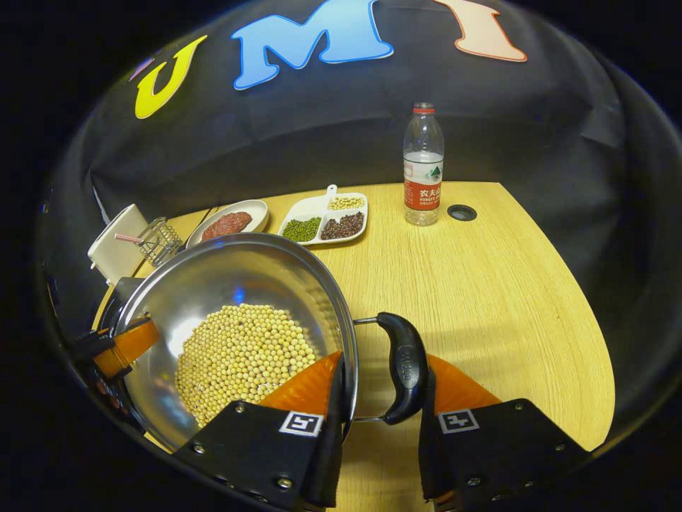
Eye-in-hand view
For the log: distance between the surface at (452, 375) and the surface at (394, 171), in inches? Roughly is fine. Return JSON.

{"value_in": 19}

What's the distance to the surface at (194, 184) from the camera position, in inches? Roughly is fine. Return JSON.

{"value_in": 22}

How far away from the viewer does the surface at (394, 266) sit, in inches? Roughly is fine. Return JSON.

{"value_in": 12}

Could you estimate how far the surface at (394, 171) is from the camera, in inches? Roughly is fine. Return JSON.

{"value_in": 18}

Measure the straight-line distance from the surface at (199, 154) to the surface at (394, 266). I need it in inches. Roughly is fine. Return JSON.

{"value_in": 23}

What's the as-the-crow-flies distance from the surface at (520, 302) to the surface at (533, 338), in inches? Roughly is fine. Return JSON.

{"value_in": 2}

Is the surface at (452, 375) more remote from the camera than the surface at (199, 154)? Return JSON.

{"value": false}

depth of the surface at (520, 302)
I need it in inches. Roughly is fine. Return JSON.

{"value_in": 8}

